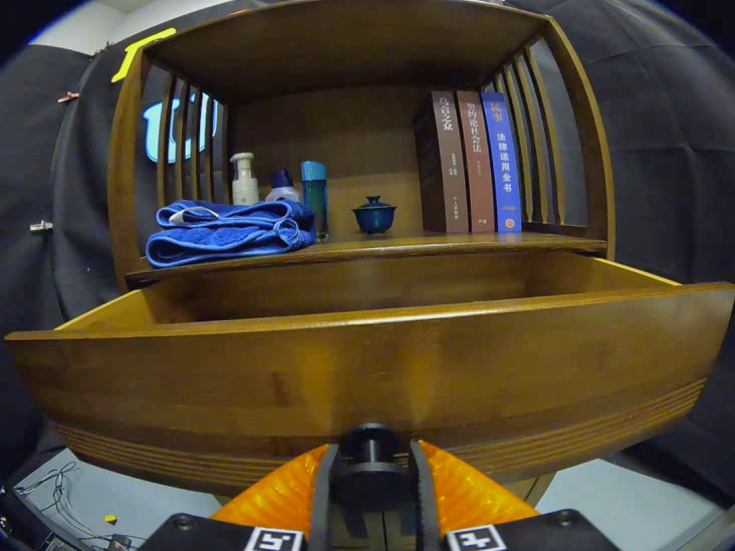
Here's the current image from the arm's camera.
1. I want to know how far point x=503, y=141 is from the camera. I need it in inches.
17.1 in or so.
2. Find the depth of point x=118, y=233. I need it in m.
I'd estimate 0.289 m.
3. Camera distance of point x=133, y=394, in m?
Point x=133, y=394 sits about 0.130 m away.
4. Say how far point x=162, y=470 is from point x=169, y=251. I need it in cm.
Roughly 26.0 cm in a straight line.
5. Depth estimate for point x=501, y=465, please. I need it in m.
Close to 0.135 m.
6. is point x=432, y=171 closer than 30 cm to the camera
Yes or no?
no
